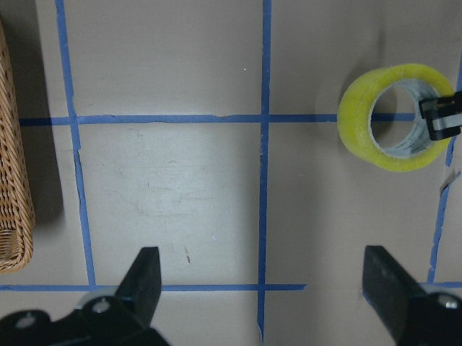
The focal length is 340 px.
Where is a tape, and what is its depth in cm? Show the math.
Position in the image: (416, 151)
Edges: (390, 170), (398, 66)
Size in pixels = √((398 − 390)² + (170 − 66)²) = 104 px
Real size ≈ 10.9 cm
Depth = focal length × real size ÷ size in pixels = 340 × 10.9 ÷ 104 = 35.6 cm
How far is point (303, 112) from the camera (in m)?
0.422
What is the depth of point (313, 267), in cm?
47.4
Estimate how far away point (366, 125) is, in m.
0.354
